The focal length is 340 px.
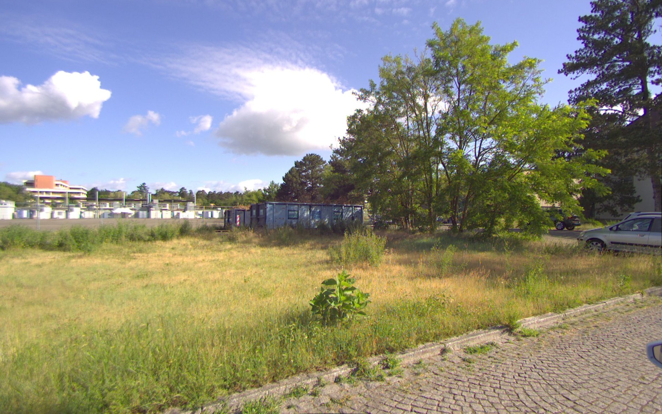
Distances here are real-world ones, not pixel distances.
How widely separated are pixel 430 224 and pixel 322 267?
915cm

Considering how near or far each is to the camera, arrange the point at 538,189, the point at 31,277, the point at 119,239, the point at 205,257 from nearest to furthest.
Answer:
the point at 31,277 → the point at 205,257 → the point at 119,239 → the point at 538,189

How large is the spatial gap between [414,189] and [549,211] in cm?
704

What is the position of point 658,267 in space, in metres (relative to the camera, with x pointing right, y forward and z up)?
(8.20, 8.55, -1.39)

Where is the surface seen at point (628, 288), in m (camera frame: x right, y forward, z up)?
(5.92, 6.83, -1.53)

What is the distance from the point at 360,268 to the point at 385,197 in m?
11.2

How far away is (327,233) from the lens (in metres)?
17.6

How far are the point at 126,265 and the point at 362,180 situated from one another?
33.9 ft

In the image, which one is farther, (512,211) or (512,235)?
(512,211)

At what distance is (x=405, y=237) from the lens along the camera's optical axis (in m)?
14.3

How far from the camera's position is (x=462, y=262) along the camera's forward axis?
958 cm

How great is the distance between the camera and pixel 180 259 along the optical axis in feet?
33.1

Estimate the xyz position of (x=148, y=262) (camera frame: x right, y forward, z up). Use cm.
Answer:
(-519, 953, -144)

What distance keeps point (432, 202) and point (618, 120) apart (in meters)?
20.1

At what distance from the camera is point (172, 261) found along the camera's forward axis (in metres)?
9.42

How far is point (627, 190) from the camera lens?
159 feet

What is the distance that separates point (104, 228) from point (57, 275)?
6494 mm

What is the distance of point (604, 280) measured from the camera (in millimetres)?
6676

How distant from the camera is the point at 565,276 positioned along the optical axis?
24.7 ft

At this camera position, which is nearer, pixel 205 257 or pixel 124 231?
pixel 205 257

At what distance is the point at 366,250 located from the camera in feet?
29.7

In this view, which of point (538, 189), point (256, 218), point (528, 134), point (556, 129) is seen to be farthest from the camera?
point (256, 218)

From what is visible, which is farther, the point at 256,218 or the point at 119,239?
the point at 256,218
